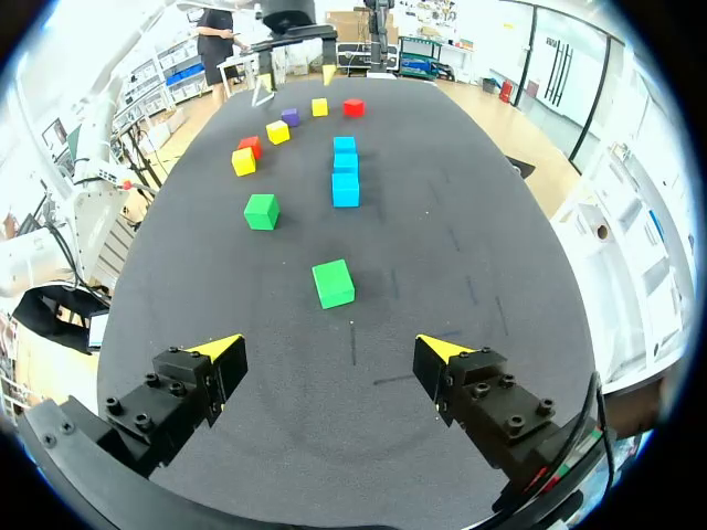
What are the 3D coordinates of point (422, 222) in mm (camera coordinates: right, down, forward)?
(100, -41, 264)

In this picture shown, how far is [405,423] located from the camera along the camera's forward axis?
15.4 cm

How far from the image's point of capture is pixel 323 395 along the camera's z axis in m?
0.17

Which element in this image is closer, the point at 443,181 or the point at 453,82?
the point at 443,181

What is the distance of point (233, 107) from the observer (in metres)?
0.51

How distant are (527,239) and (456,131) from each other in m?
0.28

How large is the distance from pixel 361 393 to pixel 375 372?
2.2 centimetres

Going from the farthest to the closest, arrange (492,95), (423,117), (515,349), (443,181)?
(492,95) > (423,117) > (443,181) > (515,349)

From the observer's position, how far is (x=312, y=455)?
0.14 m

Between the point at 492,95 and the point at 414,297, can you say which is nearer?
the point at 414,297

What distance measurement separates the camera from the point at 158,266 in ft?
0.80

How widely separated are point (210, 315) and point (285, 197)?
0.17m

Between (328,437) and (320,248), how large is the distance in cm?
18.7

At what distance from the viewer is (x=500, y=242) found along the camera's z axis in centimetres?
24.6

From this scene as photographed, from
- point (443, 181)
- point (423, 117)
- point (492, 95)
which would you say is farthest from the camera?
point (492, 95)

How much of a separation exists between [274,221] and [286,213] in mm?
21

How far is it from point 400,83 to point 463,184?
0.51 m

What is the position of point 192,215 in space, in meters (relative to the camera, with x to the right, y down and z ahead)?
(-0.209, -0.060, 0.287)

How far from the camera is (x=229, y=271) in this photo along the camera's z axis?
0.24 m

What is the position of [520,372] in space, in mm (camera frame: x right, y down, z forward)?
(188, 120, 163)

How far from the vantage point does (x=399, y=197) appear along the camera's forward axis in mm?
287

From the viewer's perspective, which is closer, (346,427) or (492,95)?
(346,427)

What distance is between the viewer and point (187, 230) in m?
0.27
